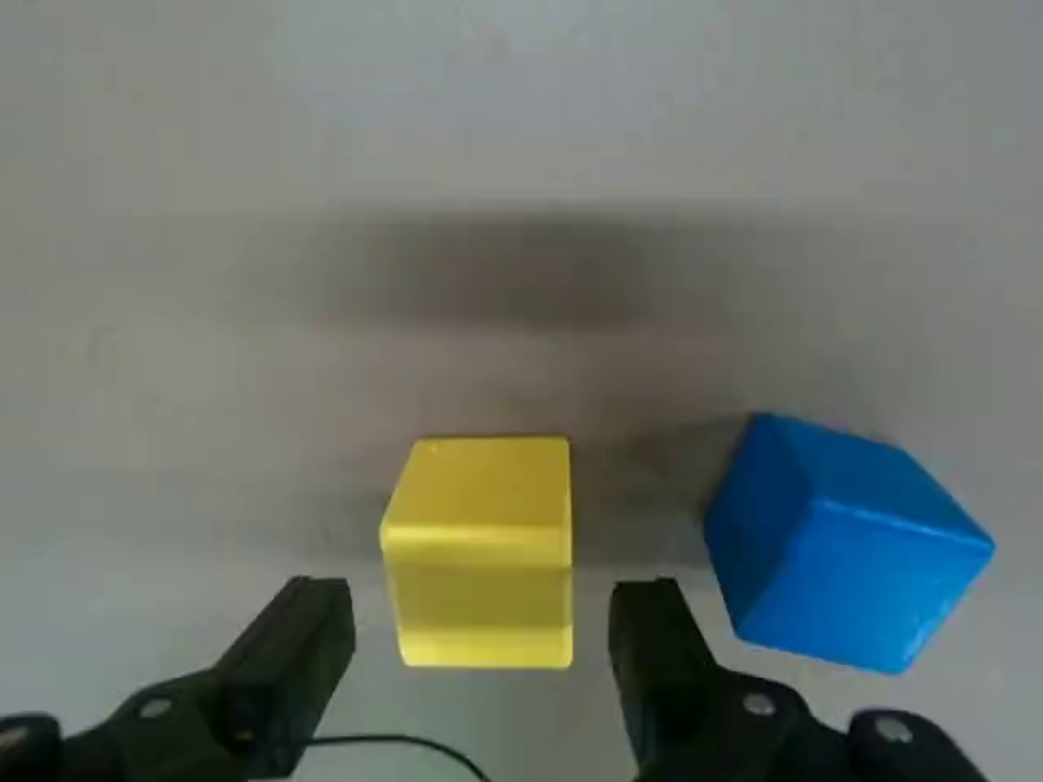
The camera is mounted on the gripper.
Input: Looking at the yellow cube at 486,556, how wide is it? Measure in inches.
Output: Around 2 in, I'd say.
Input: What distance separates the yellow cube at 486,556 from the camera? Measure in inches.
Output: The yellow cube at 486,556 sits about 6 in away.
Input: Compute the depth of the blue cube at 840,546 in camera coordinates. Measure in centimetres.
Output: About 15 cm from the camera.
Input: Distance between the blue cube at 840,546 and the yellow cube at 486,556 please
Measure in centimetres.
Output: Around 9 cm.
